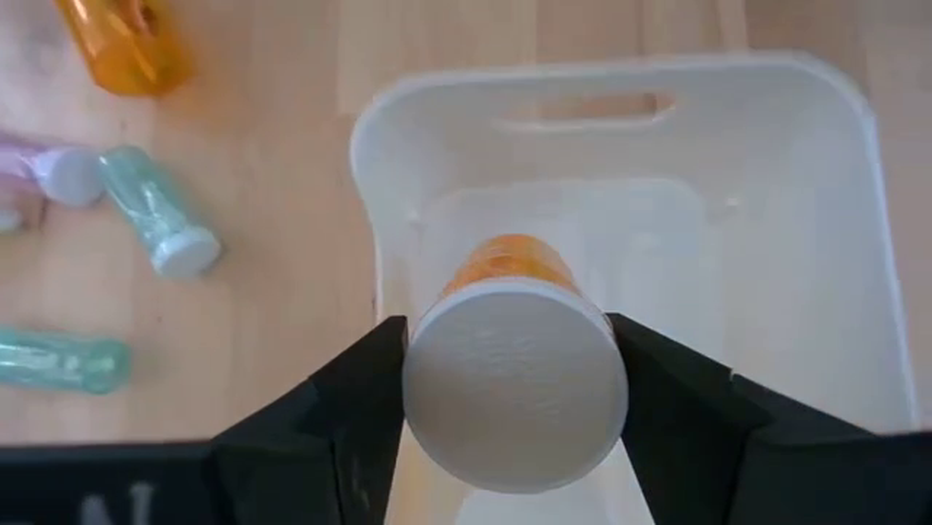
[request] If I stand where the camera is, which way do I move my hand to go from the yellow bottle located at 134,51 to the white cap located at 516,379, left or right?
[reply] right
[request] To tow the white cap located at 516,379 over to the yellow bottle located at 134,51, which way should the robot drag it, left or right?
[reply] left
